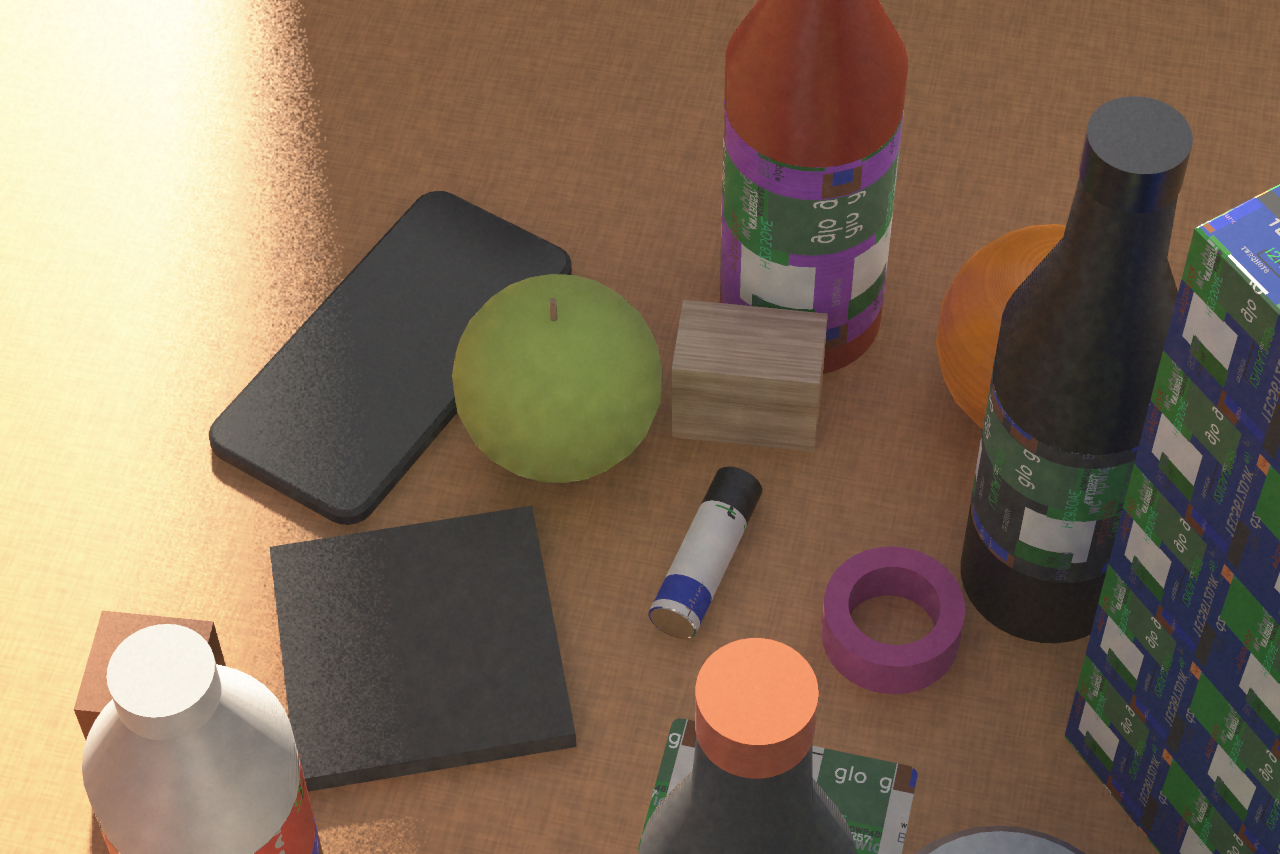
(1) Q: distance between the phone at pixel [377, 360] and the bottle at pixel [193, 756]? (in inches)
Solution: 10.7
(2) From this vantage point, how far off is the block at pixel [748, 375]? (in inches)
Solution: 35.9
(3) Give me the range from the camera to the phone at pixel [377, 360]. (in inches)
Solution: 37.8
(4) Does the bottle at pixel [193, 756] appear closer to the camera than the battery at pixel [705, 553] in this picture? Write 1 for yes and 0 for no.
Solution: 1
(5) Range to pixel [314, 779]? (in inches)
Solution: 33.7
